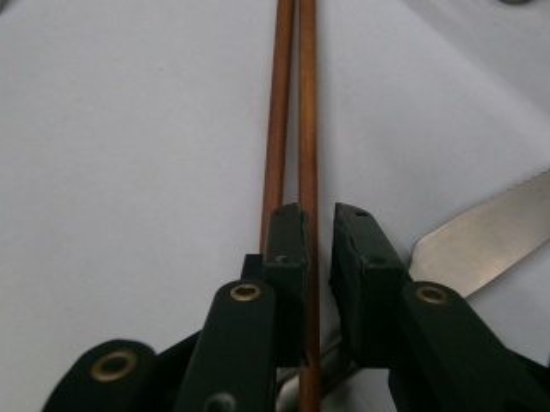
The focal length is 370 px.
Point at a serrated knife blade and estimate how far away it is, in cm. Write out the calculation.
Position in the image: (531, 213)
Edge pixels: (513, 185), (549, 239)
Span in the image = sqrt((549 - 513)^2 + (239 - 185)^2) = 65 px
Real span: about 1.9 cm
Distance from the camera = focal length * real span / span in the image = 370 * 1.9 / 65 = 10.8 cm
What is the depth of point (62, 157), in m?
0.14
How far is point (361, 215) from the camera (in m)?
0.09
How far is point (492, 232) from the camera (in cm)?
11.2
